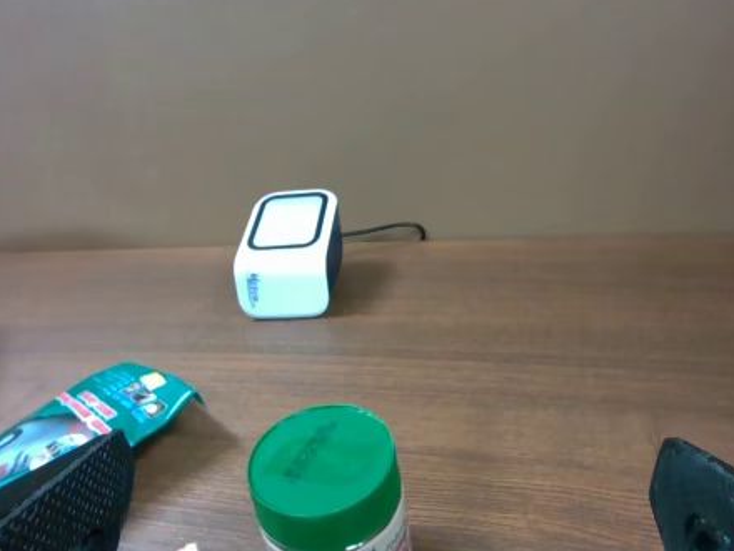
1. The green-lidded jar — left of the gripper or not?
yep
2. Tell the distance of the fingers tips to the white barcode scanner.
415 millimeters
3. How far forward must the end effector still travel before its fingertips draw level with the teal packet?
226 millimeters
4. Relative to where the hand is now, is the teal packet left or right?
left
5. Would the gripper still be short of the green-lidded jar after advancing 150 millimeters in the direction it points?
nope
